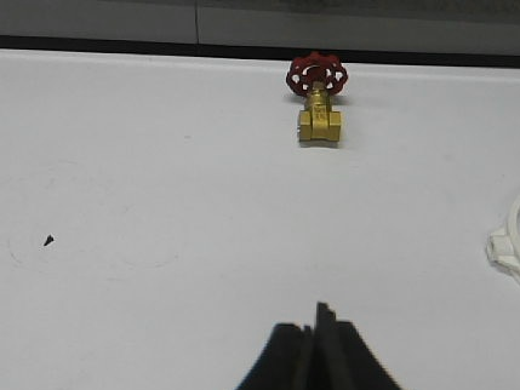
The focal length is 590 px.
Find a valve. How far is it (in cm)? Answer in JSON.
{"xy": [316, 76], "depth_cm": 50.7}
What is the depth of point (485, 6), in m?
0.539
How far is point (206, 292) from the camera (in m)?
0.383
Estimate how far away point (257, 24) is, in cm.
55.3
